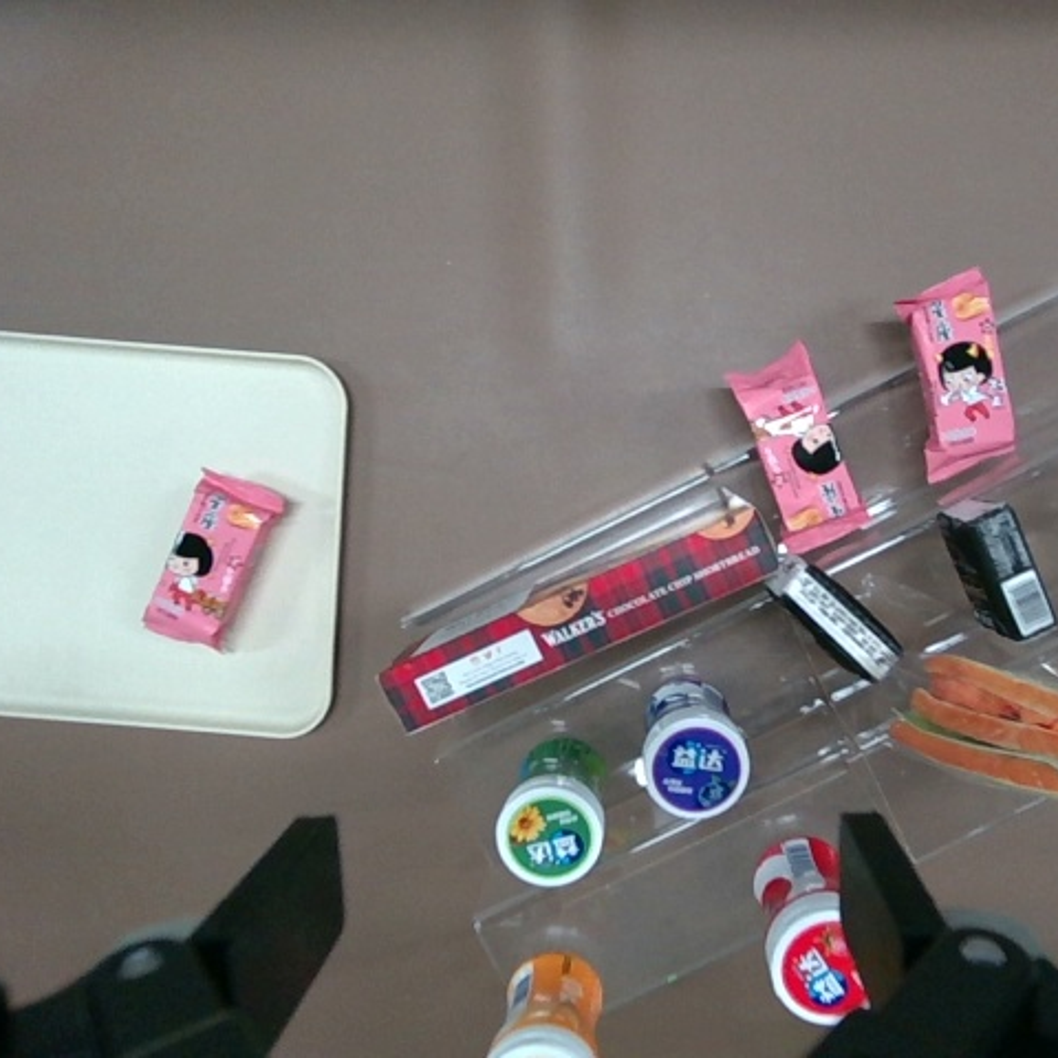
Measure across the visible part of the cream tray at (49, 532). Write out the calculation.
Real span: about 26.9 cm
Edges: (118, 724), (148, 344)
Span in pixels = sqrt((148 - 118)^2 + (724 - 344)^2) = 381 px
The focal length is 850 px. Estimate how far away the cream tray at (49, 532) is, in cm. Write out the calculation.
Depth = focal length * real span / span in pixels = 850 * 26.9 / 381 = 60.0 cm
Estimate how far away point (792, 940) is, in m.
0.373
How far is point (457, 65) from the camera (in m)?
0.567
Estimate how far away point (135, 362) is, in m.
0.579
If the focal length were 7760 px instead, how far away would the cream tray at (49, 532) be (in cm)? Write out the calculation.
Depth = focal length * real span / span in pixels = 7760 * 26.9 / 381 = 547.9 cm
